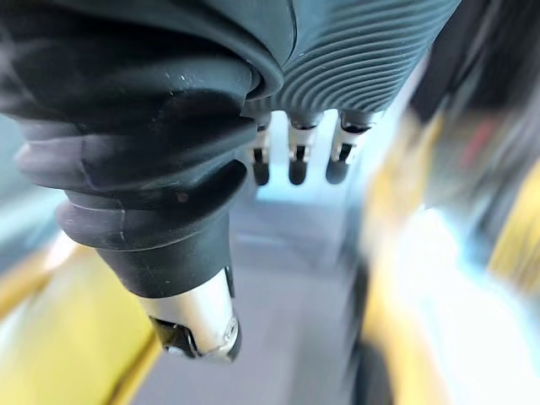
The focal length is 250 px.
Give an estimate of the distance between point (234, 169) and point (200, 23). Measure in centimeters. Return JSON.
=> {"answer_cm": 4.1}
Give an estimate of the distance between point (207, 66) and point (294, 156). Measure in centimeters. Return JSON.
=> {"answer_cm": 13.4}
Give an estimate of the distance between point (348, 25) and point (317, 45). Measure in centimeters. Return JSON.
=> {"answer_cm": 0.8}
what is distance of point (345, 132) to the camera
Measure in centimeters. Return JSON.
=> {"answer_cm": 15.7}
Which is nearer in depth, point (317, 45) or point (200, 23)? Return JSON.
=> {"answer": "point (200, 23)"}
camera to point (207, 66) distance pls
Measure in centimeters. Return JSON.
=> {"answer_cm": 4.9}
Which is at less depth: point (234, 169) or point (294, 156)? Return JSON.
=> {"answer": "point (234, 169)"}
